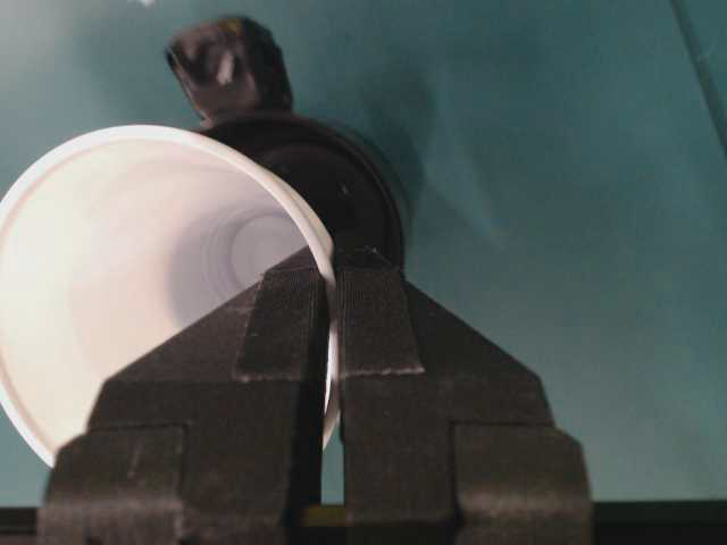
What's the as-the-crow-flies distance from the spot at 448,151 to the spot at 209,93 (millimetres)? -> 91 mm
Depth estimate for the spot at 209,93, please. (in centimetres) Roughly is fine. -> 19 cm.
